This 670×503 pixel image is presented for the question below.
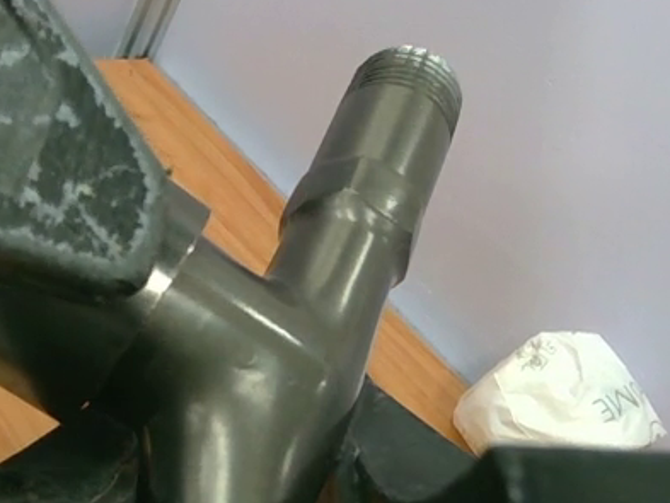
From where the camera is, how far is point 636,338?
611mm

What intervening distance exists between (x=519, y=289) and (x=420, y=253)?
0.313 ft

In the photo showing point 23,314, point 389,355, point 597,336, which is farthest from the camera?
point 389,355

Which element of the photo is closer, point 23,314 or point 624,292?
point 23,314

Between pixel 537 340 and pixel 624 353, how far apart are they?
4.00 inches

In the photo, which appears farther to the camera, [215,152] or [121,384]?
[215,152]

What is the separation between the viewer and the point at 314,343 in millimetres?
85

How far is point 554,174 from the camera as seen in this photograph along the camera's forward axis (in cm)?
62.2

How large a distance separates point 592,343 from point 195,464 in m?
0.53

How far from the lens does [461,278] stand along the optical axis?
2.234 ft

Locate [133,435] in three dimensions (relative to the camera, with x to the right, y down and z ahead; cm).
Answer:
(-2.5, 2.3, 8.7)

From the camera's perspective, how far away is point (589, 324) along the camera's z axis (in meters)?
0.63

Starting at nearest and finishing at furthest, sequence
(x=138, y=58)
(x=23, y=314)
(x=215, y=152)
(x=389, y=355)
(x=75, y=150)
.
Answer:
1. (x=75, y=150)
2. (x=23, y=314)
3. (x=389, y=355)
4. (x=215, y=152)
5. (x=138, y=58)

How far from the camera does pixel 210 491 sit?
7.9cm

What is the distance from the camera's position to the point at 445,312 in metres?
0.69

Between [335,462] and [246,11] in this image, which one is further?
[246,11]

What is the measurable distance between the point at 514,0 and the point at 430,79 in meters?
0.54

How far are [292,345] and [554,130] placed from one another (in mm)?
572

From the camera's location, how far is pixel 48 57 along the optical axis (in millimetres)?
60

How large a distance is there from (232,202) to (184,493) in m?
0.61

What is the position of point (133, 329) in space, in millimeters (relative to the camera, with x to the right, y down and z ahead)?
(-23, 9, 81)

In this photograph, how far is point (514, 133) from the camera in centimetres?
63.2

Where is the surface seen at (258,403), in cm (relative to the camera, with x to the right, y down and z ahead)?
(-0.9, 1.7, 8.1)
